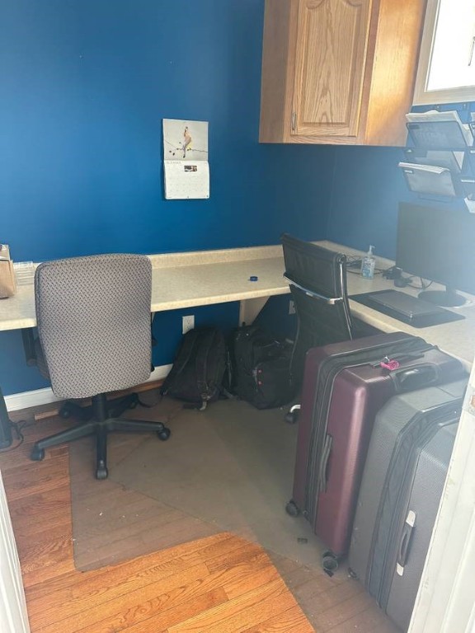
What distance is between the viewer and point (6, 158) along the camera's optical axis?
213cm

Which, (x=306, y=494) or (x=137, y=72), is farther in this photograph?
(x=137, y=72)

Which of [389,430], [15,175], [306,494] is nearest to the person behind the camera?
[389,430]

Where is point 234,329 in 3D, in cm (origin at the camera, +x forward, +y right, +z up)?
(285, -2, -8)

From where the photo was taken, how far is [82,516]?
188 centimetres

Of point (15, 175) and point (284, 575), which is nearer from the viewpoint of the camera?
point (284, 575)

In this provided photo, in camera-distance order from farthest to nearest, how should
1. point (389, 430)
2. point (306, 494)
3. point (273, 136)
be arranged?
point (273, 136)
point (306, 494)
point (389, 430)

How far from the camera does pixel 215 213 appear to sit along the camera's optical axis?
2734mm

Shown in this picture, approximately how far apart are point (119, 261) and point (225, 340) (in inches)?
47.0

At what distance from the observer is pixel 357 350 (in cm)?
165

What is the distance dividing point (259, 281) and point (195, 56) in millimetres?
1240

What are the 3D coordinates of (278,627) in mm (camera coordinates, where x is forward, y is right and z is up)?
(1458, 132, -1006)

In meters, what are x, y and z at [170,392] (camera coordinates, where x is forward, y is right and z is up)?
(2.70, -0.40, -0.46)

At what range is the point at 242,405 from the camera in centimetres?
270

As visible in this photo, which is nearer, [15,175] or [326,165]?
[15,175]

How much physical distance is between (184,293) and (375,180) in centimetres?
137

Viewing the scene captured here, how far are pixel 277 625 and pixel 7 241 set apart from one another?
6.64ft

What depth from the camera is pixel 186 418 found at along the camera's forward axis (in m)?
2.56

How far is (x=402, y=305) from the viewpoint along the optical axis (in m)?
2.06

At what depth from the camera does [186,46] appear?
2.36 meters

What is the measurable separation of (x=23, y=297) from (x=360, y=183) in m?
2.03

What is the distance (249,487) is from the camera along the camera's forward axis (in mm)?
2047

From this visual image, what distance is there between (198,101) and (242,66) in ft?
1.11
